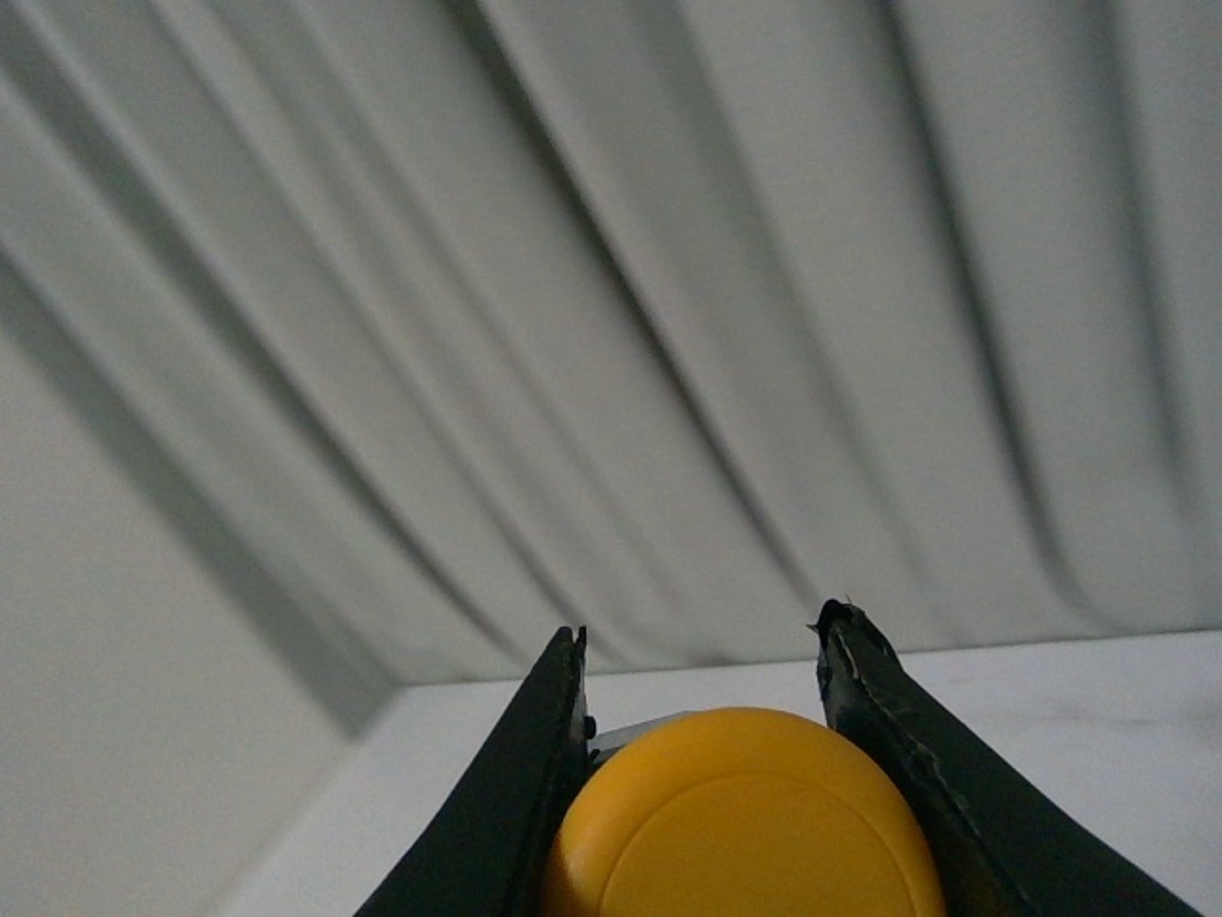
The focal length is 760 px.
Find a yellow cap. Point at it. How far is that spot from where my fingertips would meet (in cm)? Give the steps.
Where the fingertips would meet: pixel (671, 638), depth ≈ 10.0 cm
Yellow cap: pixel (757, 812), depth ≈ 6.8 cm
Ahead = object depth - fingertip depth = 6.8 - 10.0 = -3.2 cm
Right of the fingertips ≈ 0.5 cm
Down from the fingertips ≈ 0.8 cm
Total distance = sqrt(ahead^2 + right^2 + down^2) = sqrt((-3.2)^2 + 0.5^2 + 0.8^2) = 3.3 cm
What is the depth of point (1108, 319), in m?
0.343
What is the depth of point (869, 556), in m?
0.502
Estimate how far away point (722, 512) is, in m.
0.530
